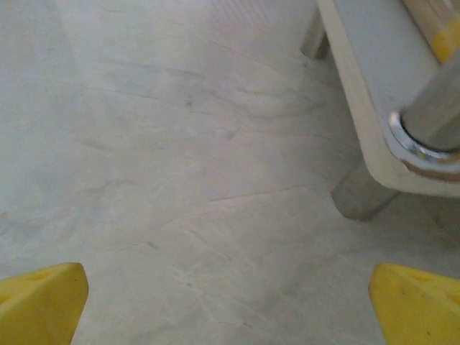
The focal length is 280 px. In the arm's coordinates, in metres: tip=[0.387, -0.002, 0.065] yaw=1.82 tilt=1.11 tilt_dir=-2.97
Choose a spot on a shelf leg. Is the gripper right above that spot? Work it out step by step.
Shelf leg: at (360, 197)
Spot straight below the gripper: (214, 310)
Offset right in the picture ≈ 0.075 m
Offset up in the picture ≈ 0.051 m
Picture right, in the arm's axes = (cos(yaw), sin(yaw)) = (cos(1.82), sin(1.82)) = (-0.247, 0.969)
Picture up, in the arm's axes = (-sin(yaw), cos(yaw)) = (-0.969, -0.247)
Move = offset right × picture right + offset up × picture up = 0.075 × (-0.247, 0.969) + 0.051 × (-0.969, -0.247) = (-0.068, 0.060) m
Target = tip + move = (0.387, -0.002) + (-0.068, 0.060) = (0.319, 0.058) m
Length of the move = √((-0.068)² + 0.060²) = 0.091 m
Lined up (within 0.02 m)? 0.091 ≥ 0.02, so no
